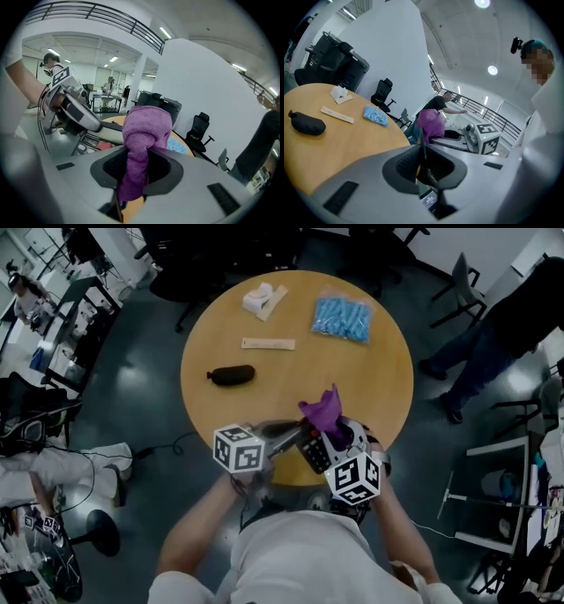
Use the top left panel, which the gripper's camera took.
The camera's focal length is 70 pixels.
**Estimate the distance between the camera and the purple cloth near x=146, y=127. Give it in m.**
0.09 metres.

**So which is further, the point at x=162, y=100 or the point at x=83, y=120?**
The point at x=162, y=100.

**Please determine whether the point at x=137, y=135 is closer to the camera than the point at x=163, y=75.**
Yes.

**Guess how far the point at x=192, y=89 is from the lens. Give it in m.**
1.56 metres.

